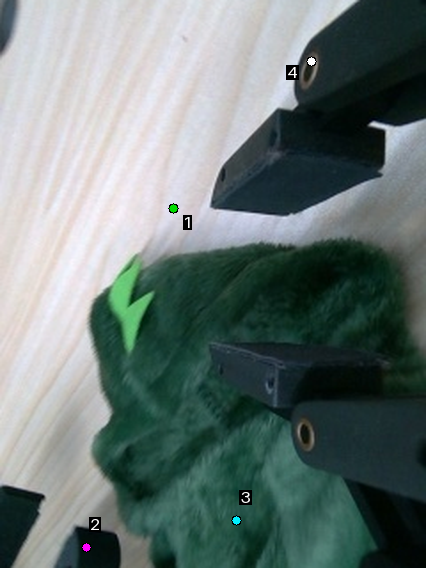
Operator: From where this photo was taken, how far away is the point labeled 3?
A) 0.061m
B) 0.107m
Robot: B) 0.107m
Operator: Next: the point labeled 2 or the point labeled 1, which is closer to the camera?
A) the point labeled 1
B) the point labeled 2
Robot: B) the point labeled 2
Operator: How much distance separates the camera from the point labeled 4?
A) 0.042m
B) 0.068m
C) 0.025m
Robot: B) 0.068m
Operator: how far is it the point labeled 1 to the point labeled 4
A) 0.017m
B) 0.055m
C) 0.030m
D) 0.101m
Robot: D) 0.101m
